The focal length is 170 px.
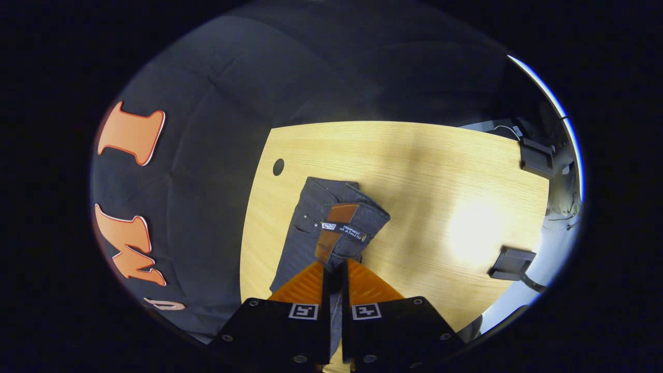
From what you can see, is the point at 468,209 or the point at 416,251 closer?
the point at 468,209

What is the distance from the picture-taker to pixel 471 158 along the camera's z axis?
0.186m

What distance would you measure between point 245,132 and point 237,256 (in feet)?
1.821

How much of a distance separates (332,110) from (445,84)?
597 mm

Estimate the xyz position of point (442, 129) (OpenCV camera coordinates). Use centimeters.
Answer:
(18.8, -11.9, 22.2)

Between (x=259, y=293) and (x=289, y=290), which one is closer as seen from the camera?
(x=289, y=290)

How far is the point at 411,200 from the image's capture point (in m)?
0.239

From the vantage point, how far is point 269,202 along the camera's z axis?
47.4 cm

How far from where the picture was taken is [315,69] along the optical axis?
485 millimetres

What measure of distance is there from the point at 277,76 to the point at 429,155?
58.7 centimetres

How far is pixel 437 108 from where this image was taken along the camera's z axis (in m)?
0.687

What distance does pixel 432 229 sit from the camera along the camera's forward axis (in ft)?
0.686

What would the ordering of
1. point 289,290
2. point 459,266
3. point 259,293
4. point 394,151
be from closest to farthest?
1. point 289,290
2. point 459,266
3. point 394,151
4. point 259,293

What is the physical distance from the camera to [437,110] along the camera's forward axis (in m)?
0.701

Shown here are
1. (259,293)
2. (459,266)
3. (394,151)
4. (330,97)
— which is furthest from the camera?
(330,97)

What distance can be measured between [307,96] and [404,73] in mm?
452

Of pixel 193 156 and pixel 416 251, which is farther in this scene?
pixel 193 156

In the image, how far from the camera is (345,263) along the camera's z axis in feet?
0.396

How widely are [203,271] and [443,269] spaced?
75.8cm

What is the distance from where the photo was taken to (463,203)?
18.7 centimetres

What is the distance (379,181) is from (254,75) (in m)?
0.571

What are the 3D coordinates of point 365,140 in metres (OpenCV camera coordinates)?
(0.065, -0.114, 0.311)

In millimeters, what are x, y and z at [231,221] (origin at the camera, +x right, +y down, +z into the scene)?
(-373, 131, 519)
